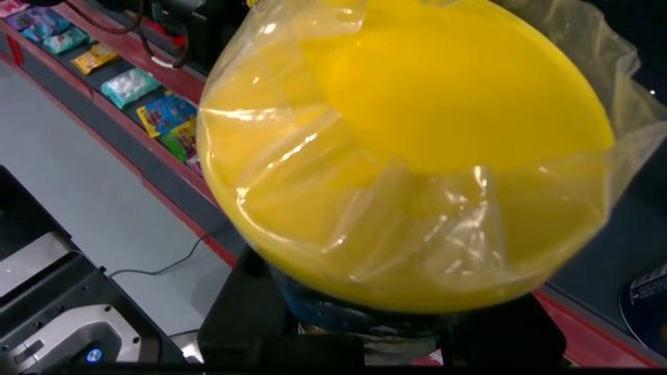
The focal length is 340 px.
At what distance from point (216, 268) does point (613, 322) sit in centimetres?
118.8

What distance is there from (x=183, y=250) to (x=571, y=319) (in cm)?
127.0

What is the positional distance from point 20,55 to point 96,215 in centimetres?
102.0

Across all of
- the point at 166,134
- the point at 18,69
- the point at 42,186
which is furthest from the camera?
the point at 18,69

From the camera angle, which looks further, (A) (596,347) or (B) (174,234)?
(B) (174,234)

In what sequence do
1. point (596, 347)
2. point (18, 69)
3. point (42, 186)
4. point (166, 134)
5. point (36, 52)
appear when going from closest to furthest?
point (596, 347)
point (166, 134)
point (36, 52)
point (42, 186)
point (18, 69)

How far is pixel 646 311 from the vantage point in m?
0.249

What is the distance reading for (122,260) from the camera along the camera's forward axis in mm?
1289

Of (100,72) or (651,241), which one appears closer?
(651,241)

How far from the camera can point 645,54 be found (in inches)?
14.92

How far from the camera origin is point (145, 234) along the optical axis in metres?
1.331

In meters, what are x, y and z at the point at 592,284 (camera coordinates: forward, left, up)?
(0.274, -0.206, -0.075)

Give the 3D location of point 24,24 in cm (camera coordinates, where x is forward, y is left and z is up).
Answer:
(123.7, 108.3, 58.5)

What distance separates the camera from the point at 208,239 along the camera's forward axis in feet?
3.941

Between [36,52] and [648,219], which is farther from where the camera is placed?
[36,52]

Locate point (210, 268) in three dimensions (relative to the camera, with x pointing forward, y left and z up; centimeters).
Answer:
(125.5, 43.7, -28.5)

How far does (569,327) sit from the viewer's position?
0.884ft

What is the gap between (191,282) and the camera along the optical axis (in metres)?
1.235

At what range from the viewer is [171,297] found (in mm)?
1215

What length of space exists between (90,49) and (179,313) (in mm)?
931

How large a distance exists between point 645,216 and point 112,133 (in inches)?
65.75

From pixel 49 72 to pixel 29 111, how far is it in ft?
0.728

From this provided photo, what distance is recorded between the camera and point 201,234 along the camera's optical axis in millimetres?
1222
